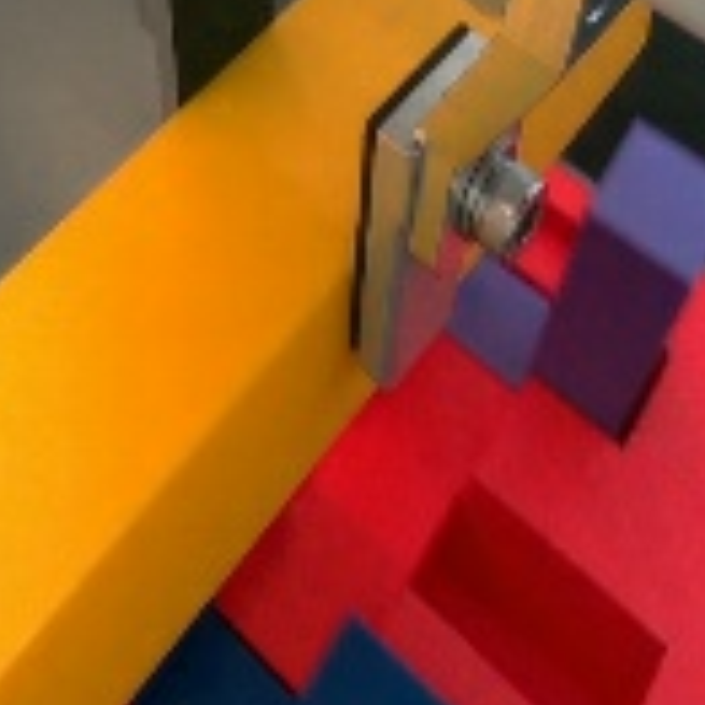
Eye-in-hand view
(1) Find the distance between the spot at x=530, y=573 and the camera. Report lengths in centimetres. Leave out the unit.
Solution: 25.8
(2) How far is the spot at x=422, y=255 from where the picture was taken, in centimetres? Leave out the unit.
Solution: 11.8
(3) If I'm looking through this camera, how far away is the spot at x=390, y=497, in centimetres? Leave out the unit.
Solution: 25.6
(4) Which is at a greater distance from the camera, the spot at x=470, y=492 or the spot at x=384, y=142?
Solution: spot at x=470, y=492
